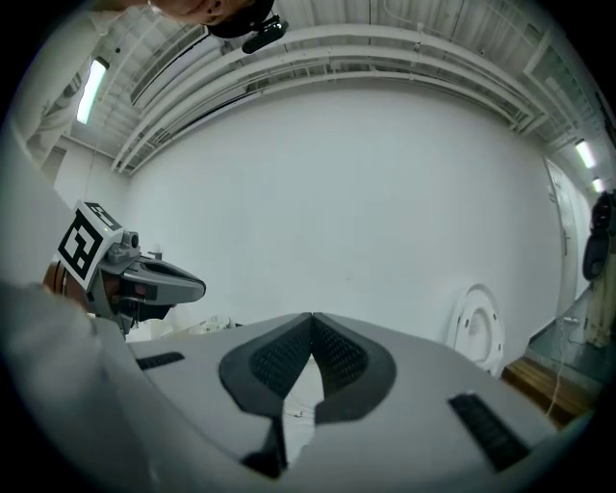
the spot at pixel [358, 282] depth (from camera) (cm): 69.6
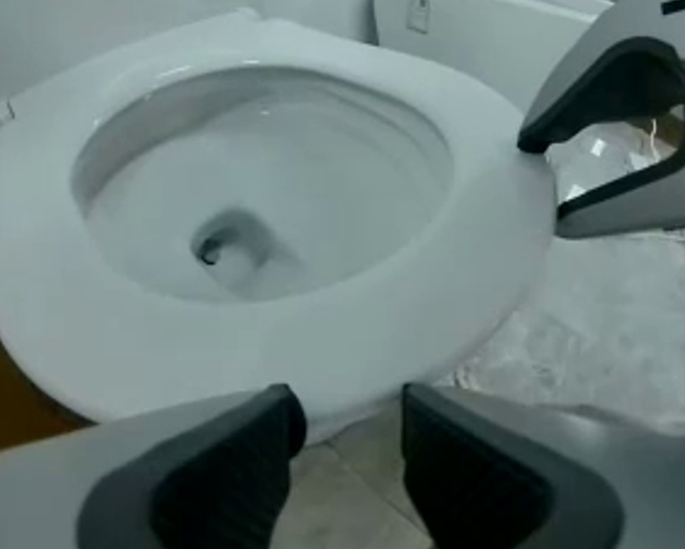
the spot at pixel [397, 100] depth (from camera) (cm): 24.4
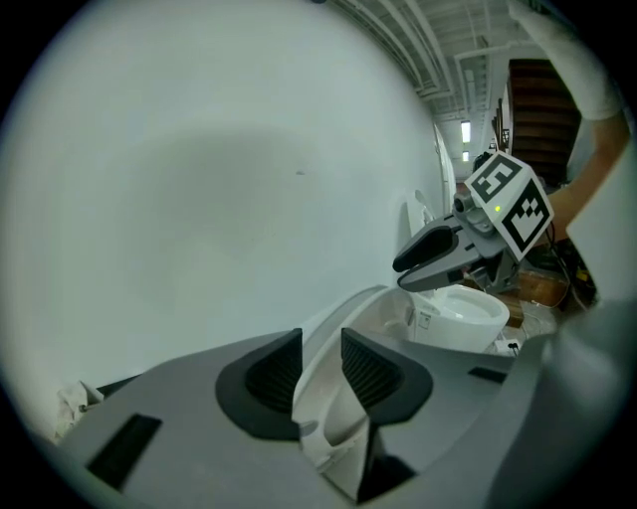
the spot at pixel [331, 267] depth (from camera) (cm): 46.6
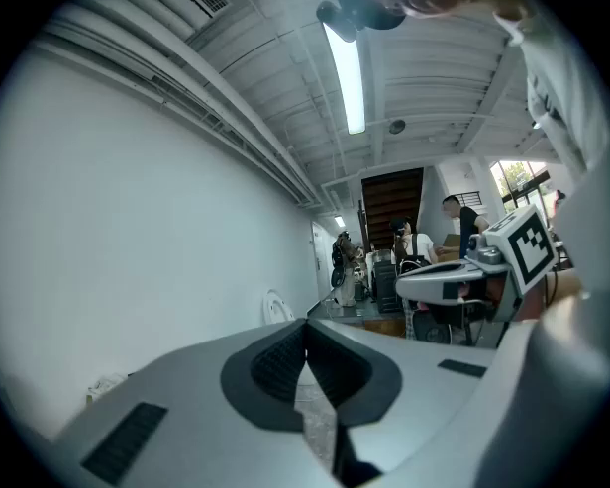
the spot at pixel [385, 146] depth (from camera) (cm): 198.1
